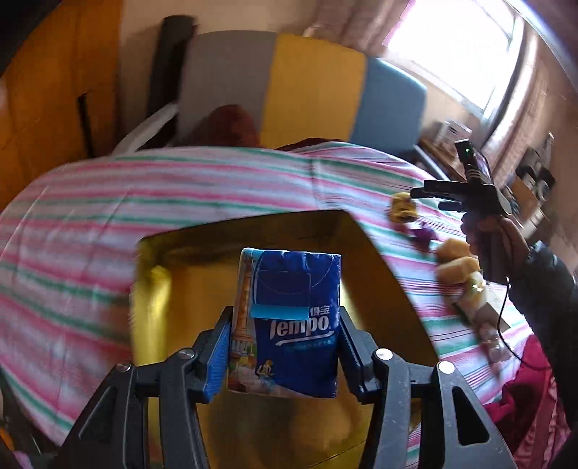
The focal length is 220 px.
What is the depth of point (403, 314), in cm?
22.2
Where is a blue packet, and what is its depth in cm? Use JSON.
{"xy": [285, 311], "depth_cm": 9.6}
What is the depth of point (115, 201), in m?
0.30
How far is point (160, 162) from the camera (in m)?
0.38
